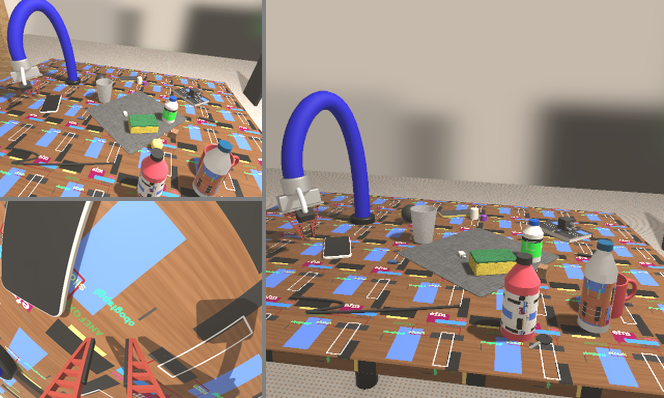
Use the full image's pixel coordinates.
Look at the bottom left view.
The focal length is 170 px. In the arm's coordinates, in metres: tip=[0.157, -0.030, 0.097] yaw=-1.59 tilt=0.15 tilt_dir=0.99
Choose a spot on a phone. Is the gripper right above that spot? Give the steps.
Phone: pixel (45, 236)
Spot straight below the gripper: (115, 326)
Error right in the picture ~ -0.043 m
Error up in the picture ~ 0.075 m
Picture right, in the arm's axes = (cos(yaw), sin(yaw)) = (cos(-1.59), sin(-1.59)) = (-0.019, -1.000)
Picture up, in the arm's axes = (-sin(yaw), cos(yaw)) = (1.000, -0.019)
Move = error right * picture right + error up * picture up = -0.043 * (-0.019, -1.000) + 0.075 * (1.000, -0.019) = (0.076, 0.042) m
New position = tip + move = (0.157, -0.030) + (0.076, 0.042) = (0.233, 0.012) m
Distance to move = sqrt(0.076**2 + 0.042**2) = 0.087 m
Lined up (within 0.02 m)? 0.087 >= 0.02, so no
